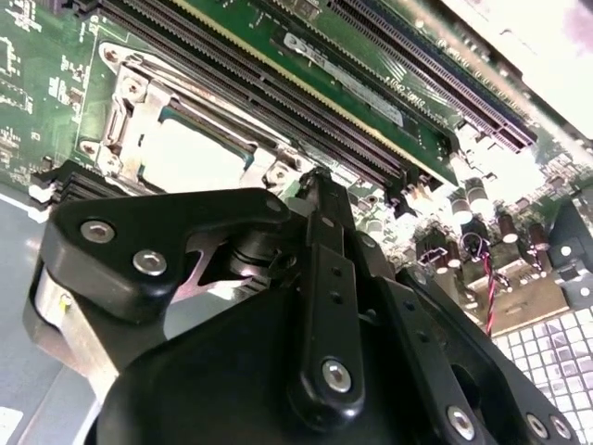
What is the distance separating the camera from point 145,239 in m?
0.08

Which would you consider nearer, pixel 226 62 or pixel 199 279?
pixel 199 279

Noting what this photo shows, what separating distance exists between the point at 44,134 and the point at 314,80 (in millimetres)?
148

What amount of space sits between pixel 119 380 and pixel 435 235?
0.16 metres

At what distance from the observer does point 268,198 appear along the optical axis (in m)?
0.12

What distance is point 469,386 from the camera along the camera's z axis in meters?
0.09

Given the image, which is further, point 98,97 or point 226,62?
point 98,97

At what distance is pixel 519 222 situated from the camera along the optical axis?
0.17 m

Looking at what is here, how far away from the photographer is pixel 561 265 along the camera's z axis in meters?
0.17

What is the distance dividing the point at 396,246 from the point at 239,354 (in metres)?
0.15

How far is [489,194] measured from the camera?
0.17m

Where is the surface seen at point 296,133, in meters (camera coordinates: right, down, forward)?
(0.001, -0.036, 0.155)

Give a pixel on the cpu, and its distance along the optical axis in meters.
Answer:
[190,158], 0.165 meters

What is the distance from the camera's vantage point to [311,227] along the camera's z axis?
11.5 centimetres

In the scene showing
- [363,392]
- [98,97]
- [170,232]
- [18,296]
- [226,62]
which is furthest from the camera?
[18,296]

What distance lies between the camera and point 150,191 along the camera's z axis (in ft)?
0.61

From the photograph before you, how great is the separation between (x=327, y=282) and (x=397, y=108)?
2.94 inches

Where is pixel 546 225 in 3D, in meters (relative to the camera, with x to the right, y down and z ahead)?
(0.119, 0.003, 0.172)
